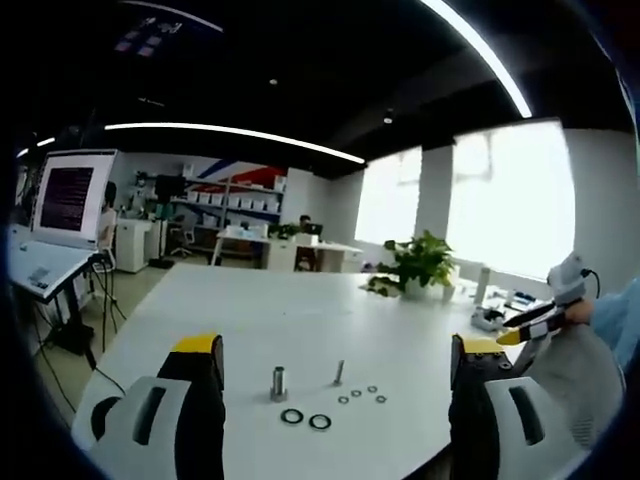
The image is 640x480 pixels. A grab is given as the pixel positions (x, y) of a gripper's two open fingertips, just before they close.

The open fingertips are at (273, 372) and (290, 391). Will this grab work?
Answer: Yes

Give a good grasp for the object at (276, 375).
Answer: [[262, 377], [296, 386]]

